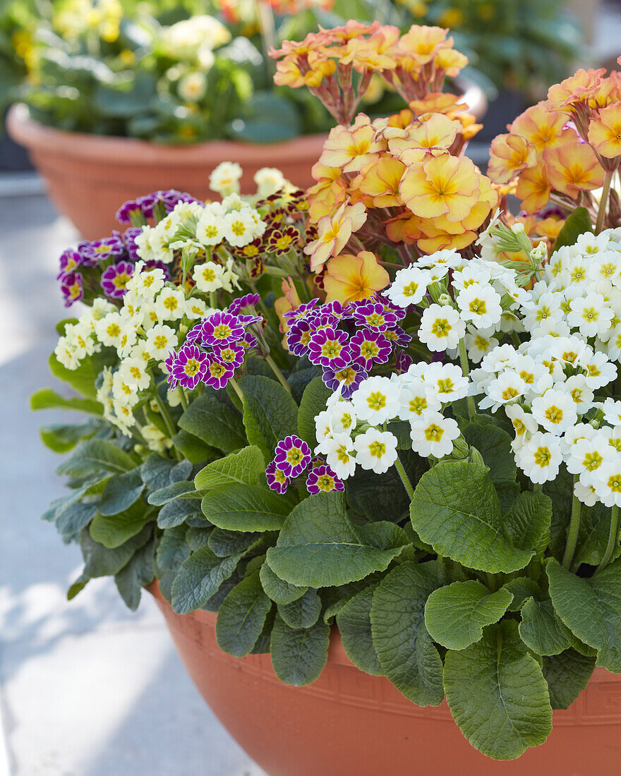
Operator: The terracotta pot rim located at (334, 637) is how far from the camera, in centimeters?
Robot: I'd estimate 85.0 centimeters.
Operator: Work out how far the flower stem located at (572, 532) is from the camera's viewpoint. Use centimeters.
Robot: It's roughly 82.8 centimeters from the lens.
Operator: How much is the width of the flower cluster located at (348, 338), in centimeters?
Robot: Close to 7.5 centimeters.
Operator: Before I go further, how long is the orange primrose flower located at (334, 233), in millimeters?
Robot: Best guess, 52 millimeters.
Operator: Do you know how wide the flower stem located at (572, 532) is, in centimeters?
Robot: Best guess: 0.6 centimeters.
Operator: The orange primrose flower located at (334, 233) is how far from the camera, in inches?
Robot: Around 34.1 inches.
